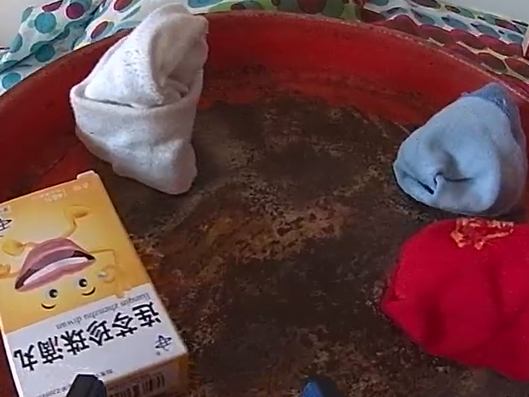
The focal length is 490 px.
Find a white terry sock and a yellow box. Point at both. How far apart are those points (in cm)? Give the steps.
White terry sock: at (137, 103), depth ≈ 17.8 cm
Yellow box: at (74, 299), depth ≈ 14.9 cm
Gap in the image plane ≈ 7.2 cm
Depth gap = 17.8 - 14.9 = 2.9 cm
Straight-line distance = √(gap in the image plane² + depth gap²) = √(7.2² + 2.9²) = 7.8 cm
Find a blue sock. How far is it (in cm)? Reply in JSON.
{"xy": [466, 161], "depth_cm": 18.5}
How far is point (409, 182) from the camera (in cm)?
21.2
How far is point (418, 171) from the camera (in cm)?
19.6
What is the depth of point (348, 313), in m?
0.18
